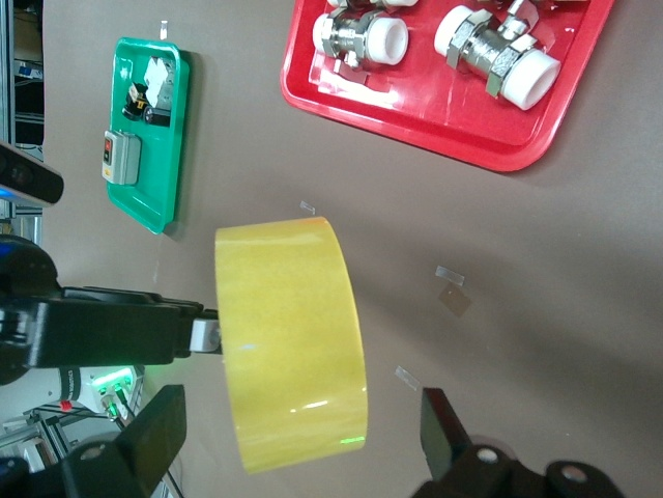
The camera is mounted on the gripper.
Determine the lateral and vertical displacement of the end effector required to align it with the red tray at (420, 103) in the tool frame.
right by 10.2 cm, up by 18.1 cm

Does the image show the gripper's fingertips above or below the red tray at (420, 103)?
below

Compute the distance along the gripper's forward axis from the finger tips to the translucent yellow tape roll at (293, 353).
1.7 cm

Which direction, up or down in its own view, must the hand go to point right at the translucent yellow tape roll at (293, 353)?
up

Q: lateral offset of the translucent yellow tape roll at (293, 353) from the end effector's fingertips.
left by 0.7 cm

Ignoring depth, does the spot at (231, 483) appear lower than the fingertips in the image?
yes

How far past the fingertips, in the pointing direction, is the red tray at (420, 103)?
26.9 cm

